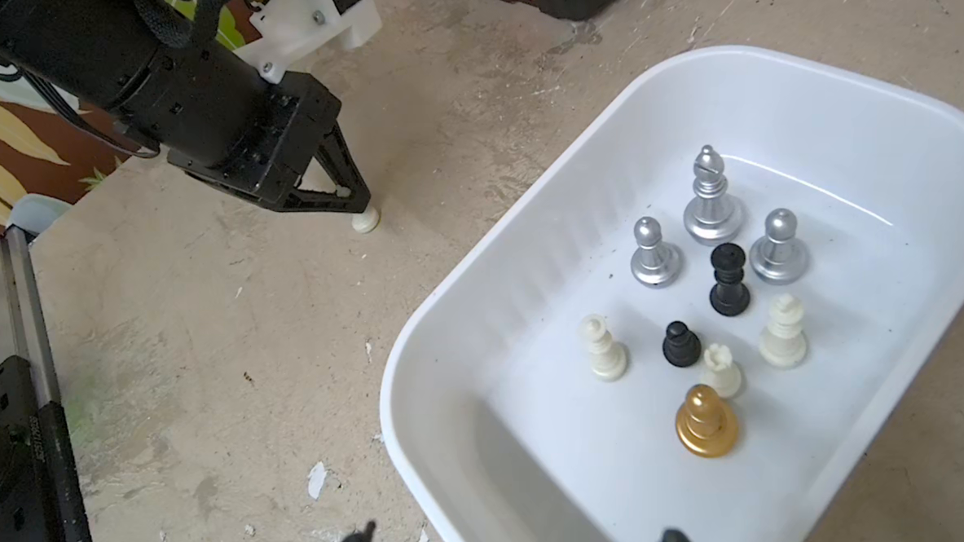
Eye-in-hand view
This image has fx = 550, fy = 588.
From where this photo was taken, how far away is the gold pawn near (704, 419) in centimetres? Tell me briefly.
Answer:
Estimated at 22.7 cm.
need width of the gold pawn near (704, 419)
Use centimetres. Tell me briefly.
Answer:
About 2.8 cm.
